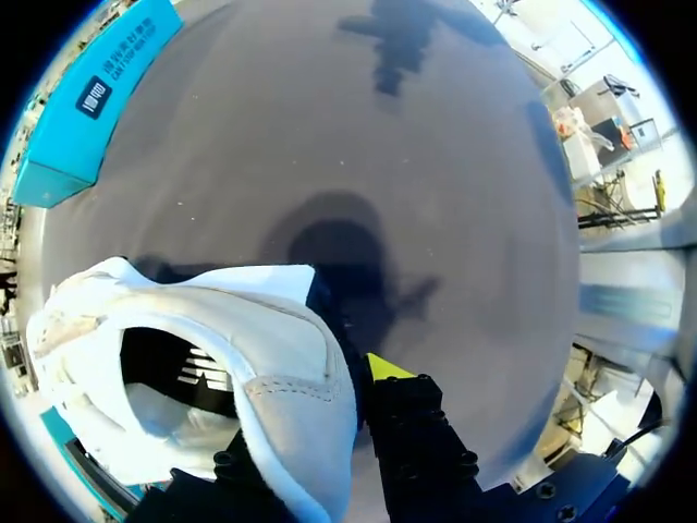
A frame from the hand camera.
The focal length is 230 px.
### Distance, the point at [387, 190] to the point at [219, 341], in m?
~0.153 metres

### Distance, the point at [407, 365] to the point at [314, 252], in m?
~0.117 metres

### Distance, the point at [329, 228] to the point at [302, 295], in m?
~0.075 metres

